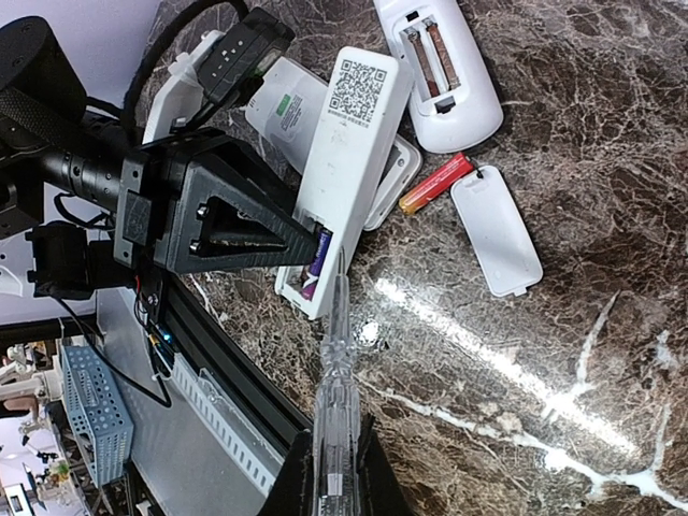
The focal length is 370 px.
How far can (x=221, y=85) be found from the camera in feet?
0.535

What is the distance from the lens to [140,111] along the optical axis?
441 millimetres

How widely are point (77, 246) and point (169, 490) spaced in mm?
411

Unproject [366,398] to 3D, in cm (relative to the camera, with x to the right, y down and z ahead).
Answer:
(2.0, 8.8, 22.0)

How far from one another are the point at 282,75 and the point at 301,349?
0.625 feet

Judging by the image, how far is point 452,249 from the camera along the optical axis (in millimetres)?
180

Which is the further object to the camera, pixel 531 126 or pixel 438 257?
pixel 438 257

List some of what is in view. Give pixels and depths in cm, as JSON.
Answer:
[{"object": "purple battery", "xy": [319, 258], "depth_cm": 20.1}, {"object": "loose red battery", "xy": [435, 183], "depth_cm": 17.4}, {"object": "open remote", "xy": [457, 108], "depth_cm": 15.2}, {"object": "white cover", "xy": [495, 231], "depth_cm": 16.2}]

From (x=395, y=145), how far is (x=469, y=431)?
0.158m

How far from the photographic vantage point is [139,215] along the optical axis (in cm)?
16.2

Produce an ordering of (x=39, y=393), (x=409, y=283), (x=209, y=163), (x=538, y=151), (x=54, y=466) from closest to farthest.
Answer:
1. (x=538, y=151)
2. (x=209, y=163)
3. (x=409, y=283)
4. (x=39, y=393)
5. (x=54, y=466)

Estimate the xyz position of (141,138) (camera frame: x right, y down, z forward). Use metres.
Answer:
(-0.113, -0.071, 0.188)

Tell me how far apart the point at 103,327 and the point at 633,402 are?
748mm

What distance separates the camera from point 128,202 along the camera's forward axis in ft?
0.521

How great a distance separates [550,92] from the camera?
0.140 m

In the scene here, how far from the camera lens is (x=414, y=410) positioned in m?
0.198

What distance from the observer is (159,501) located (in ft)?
1.712

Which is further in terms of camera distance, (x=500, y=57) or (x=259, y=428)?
(x=259, y=428)
